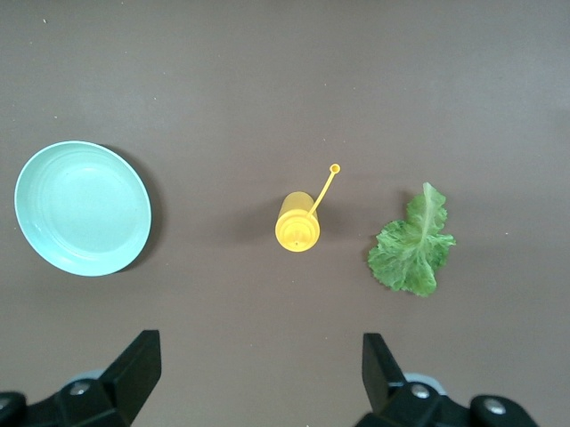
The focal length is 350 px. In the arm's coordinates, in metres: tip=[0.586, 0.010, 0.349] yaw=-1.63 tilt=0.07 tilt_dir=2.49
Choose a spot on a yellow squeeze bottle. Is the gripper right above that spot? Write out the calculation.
Yellow squeeze bottle: at (297, 230)
Where the gripper would land: (282, 237)
Error right in the picture: about 0.017 m
Error up in the picture: about 0.008 m
Picture right, in the arm's axes = (cos(yaw), sin(yaw)) = (cos(-1.63), sin(-1.63)) = (-0.059, -0.998)
Picture up, in the arm's axes = (-sin(yaw), cos(yaw)) = (0.998, -0.059)
Move = error right * picture right + error up * picture up = 0.017 * (-0.059, -0.998) + 0.008 * (0.998, -0.059) = (0.007, -0.017) m
Goal = tip + move = (0.586, 0.010) + (0.007, -0.017) = (0.593, -0.007) m
Distance to move = sqrt(0.007^2 + (-0.017)^2) = 0.018 m
Lined up (within 0.02 m)? 0.018 < 0.02, so yes
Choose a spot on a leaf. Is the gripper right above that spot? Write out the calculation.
Leaf: at (406, 258)
Where the gripper would land: (282, 237)
Error right in the picture: about 0.174 m
Error up in the picture: about -0.065 m
Picture right, in the arm's axes = (cos(yaw), sin(yaw)) = (cos(-1.63), sin(-1.63)) = (-0.059, -0.998)
Picture up, in the arm's axes = (-sin(yaw), cos(yaw)) = (0.998, -0.059)
Move = error right * picture right + error up * picture up = 0.174 * (-0.059, -0.998) + (-0.065) * (0.998, -0.059) = (-0.075, -0.170) m
Goal = tip + move = (0.586, 0.010) + (-0.075, -0.170) = (0.511, -0.160) m
Distance to move = sqrt((-0.075)^2 + (-0.170)^2) = 0.186 m
Lined up (within 0.02 m)? 0.186 >= 0.02, so no
